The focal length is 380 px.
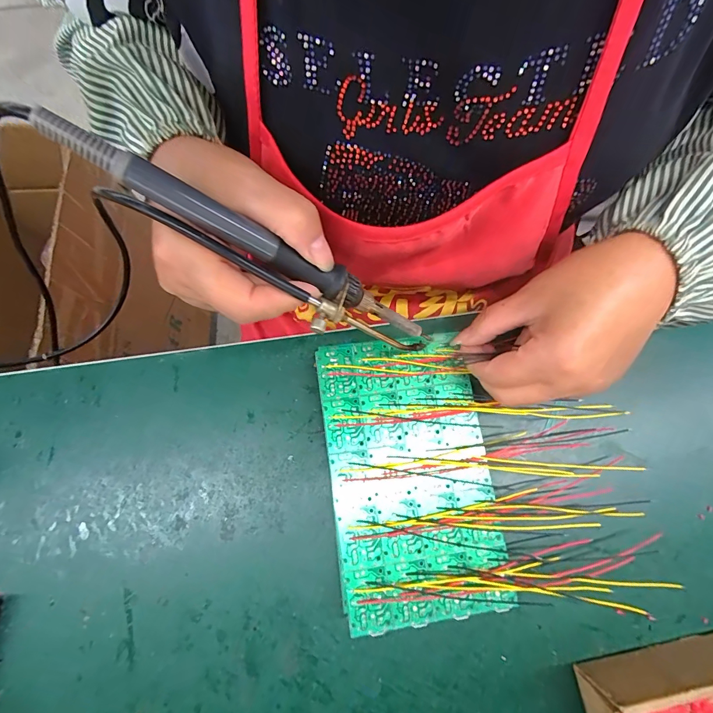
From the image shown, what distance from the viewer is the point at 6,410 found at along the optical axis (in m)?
0.28

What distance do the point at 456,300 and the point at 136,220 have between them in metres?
0.61

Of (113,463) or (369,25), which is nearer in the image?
(369,25)

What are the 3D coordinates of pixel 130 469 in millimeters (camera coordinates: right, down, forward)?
(-164, 81, 271)

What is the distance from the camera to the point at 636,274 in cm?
18.9

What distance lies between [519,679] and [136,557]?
27.0cm

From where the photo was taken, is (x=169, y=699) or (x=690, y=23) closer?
(x=690, y=23)

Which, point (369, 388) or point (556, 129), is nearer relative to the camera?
point (556, 129)

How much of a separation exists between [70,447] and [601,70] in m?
0.39

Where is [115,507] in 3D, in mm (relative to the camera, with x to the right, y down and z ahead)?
(-171, 107, 265)

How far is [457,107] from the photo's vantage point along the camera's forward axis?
0.619 ft

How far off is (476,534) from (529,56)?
25.9cm

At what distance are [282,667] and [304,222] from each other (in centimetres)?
27.6

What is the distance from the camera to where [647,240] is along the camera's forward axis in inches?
7.50

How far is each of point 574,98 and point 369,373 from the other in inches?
7.27

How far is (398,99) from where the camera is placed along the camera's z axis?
19.2cm

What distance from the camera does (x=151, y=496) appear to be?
0.875 ft

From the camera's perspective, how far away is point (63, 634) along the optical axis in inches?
9.76

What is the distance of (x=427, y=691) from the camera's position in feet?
0.80

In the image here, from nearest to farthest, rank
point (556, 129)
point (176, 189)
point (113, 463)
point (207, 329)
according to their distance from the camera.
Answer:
1. point (176, 189)
2. point (556, 129)
3. point (113, 463)
4. point (207, 329)

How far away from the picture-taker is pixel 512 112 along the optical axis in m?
0.19

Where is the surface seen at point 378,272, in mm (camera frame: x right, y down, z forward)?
(16, -59, 263)

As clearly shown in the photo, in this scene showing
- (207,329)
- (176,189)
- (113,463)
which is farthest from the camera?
(207,329)
